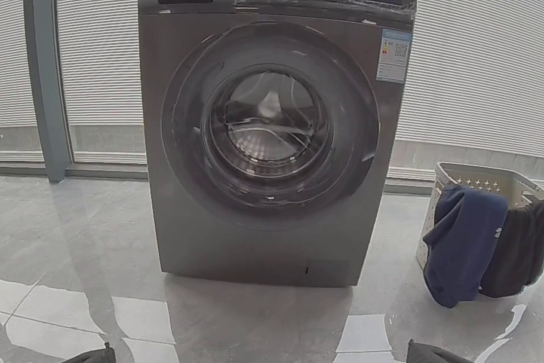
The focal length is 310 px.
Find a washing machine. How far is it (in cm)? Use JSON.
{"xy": [273, 63], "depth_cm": 60.2}
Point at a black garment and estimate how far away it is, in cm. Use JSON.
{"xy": [515, 267], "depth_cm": 74.1}
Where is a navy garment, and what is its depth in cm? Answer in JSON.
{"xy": [467, 216], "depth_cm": 71.6}
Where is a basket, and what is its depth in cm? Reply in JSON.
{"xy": [512, 184], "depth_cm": 91.6}
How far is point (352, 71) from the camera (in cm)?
61.0
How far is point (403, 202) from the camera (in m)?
1.432
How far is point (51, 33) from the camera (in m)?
1.242
